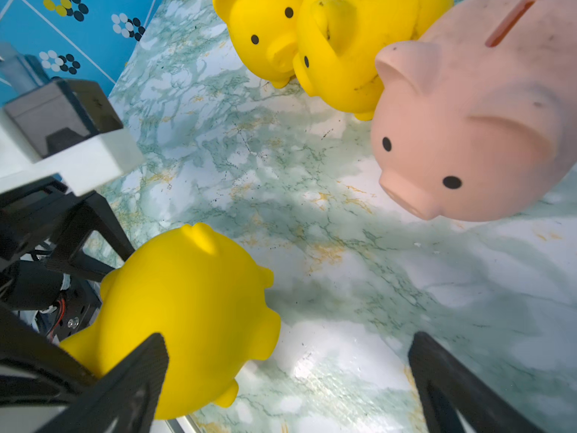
How much farther forward along the gripper's pointing direction is the pale pink plastic pig-shaped bank near column 502, row 94 than the fingertips? Use centimeters. Answer in JSON.
Answer: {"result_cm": 4.3}
Which way is the scuffed piggy bank near column 258, row 10 from the fingertips, left or right, and how far? Use centimeters. Answer in JSON. Count left as positive.
Answer: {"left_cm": 2.2}
Tell me whether the pale pink plastic pig-shaped bank near column 502, row 94 sits left of the fingers. Answer in JSON.
Answer: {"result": false}
Could you tell me how far to the left or right the yellow pig near column 353, row 19 is from the fingers? Use centimeters. Answer in JSON. Use signs: + is left.
Answer: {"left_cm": -4.4}
Checking: how far is the scuffed piggy bank near column 258, row 10 from my camera right now? Use centimeters. Answer in JSON.
Answer: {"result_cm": 21.9}
Is the yellow pig near column 353, row 19 still farther away than 9 centimeters along the line the tool tip is pointing? Answer in JSON.
Answer: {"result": true}
